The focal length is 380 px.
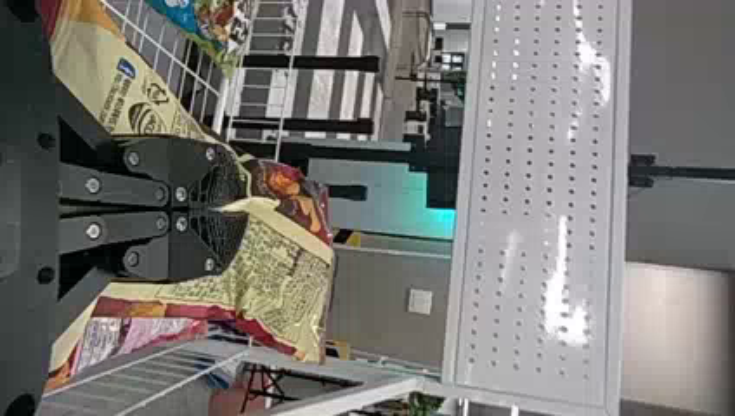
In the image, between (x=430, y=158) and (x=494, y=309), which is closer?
(x=494, y=309)

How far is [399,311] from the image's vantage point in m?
2.093

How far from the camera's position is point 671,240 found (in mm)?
2315

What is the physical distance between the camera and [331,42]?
346.1 cm

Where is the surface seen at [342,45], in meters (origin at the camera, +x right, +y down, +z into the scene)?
(-0.306, -1.596, 3.731)

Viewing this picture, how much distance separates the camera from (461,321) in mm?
446

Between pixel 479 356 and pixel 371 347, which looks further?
pixel 371 347

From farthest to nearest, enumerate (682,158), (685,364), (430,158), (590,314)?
(682,158) > (685,364) > (430,158) > (590,314)

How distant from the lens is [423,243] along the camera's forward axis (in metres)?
2.190

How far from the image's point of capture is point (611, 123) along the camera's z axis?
1.502 feet

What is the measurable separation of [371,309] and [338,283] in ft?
0.784

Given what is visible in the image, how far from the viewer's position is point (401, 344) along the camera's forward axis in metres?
2.070

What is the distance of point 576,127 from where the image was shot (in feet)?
1.518

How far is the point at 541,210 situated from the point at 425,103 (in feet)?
29.312

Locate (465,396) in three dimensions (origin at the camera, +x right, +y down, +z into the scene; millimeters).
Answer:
(106, 219, 432)

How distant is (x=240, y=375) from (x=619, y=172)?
247.7cm

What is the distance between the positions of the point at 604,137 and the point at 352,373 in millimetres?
422

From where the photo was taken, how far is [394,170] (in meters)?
2.248

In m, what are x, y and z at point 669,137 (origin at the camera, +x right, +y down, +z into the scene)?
(2.036, -0.471, 2.557)

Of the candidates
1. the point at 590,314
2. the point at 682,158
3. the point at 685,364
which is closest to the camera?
the point at 590,314

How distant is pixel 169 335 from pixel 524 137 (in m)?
0.476

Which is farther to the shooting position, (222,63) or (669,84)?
(669,84)

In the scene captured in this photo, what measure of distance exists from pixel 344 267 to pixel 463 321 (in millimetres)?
1765
